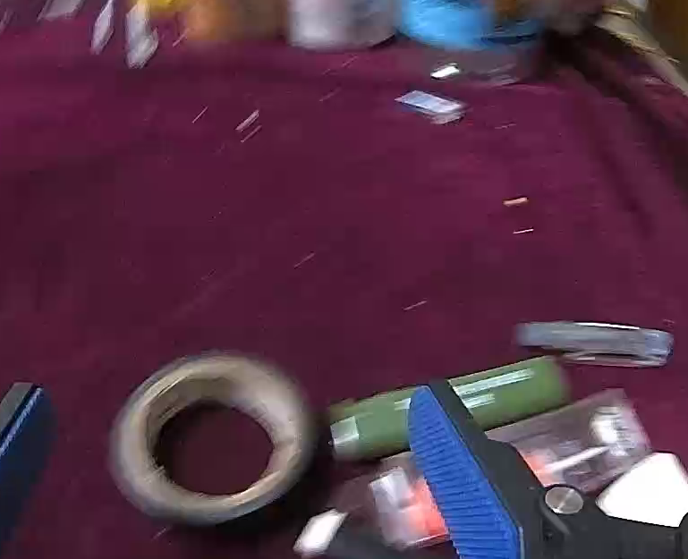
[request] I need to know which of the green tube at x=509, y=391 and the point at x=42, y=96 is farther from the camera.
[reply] The point at x=42, y=96, I'd say.
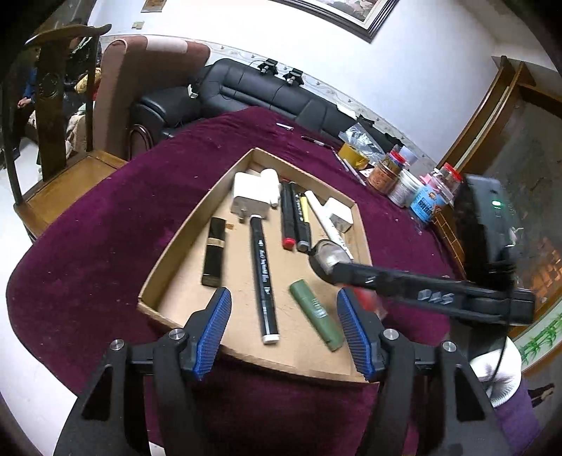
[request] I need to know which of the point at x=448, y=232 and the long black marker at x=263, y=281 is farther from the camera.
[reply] The point at x=448, y=232, I'd say.
